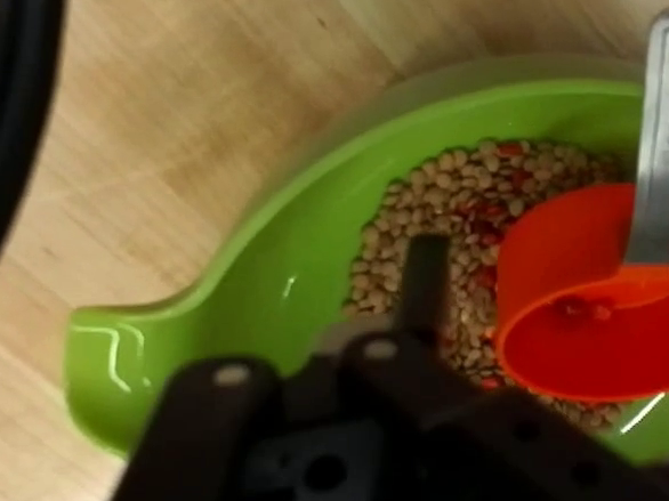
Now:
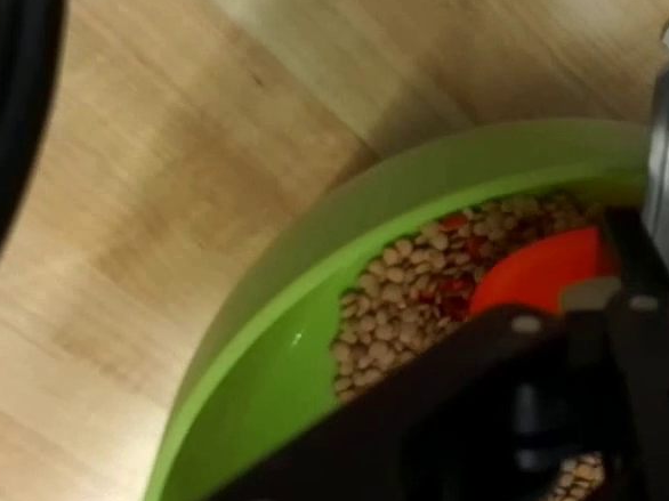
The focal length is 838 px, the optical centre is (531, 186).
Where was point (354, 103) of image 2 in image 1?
[401, 46]
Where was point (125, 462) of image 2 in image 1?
hidden
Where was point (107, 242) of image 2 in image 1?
[177, 158]
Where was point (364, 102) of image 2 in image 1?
[414, 49]
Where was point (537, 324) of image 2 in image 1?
on the gripper
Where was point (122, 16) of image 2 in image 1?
out of view
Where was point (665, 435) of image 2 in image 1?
on the gripper
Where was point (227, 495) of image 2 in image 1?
on the gripper
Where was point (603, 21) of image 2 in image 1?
out of view
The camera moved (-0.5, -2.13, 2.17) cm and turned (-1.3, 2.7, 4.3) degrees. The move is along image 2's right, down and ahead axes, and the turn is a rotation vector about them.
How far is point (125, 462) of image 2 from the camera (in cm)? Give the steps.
Match in image 1: hidden, so can't triangulate
Depth: about 26.3 cm
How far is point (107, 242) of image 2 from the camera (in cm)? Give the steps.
Match in image 1: (177, 158)
Lens distortion: small
Corrected for the turn = (177, 158) rotated by (1.3, -2.7, -4.3) degrees = (127, 167)
Shift in y = 167 - 242 = -75 px
Pixels from centre = 167 - 186 = -19 px
Depth = (focal length * move down - pixels from centre * move ahead) / shift = (838 * (-2.13) - (-19) * 2.17) / (-75) = (-1784.94 - (-41.23)) / (-75) = -1743.71 / (-75) = 23.2 cm
